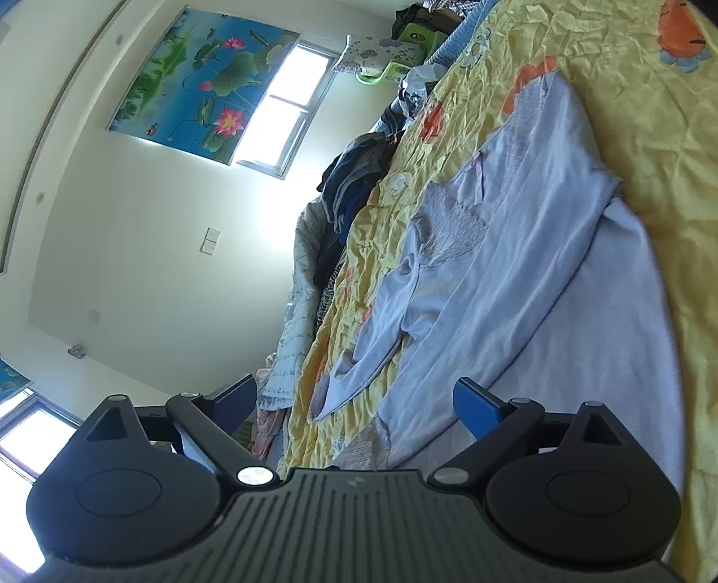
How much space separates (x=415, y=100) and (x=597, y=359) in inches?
33.21

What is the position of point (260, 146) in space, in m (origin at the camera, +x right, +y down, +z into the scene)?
(-0.663, -1.087, 2.123)

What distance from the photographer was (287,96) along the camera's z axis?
209.7 centimetres

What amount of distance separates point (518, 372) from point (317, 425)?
0.518 metres

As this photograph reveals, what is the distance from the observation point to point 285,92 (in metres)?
2.087

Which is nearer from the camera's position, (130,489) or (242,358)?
(130,489)

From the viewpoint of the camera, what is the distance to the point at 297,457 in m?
0.706

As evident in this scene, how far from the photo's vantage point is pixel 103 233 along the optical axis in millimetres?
1951

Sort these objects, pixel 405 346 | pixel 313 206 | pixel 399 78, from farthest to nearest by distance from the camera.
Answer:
pixel 399 78 > pixel 313 206 > pixel 405 346

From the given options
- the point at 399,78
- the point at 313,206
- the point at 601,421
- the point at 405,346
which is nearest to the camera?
the point at 601,421

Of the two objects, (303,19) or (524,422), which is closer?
(524,422)

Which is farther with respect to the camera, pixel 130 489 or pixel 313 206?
pixel 313 206

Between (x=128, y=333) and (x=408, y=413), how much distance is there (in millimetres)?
2497

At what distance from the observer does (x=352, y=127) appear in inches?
86.42

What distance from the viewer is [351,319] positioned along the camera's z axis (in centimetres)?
63.6

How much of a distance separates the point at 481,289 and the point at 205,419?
252 mm

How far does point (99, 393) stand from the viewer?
1.816 meters

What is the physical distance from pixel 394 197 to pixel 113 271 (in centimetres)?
229.8

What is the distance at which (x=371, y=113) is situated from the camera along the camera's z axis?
2.201 meters

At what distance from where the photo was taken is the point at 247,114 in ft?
6.665

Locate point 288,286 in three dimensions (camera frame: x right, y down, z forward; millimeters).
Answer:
(-453, -100, 2283)

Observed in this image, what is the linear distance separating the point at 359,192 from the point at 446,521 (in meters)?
0.848

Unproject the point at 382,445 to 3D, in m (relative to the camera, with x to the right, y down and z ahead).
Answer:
(0.032, 0.161, 0.349)
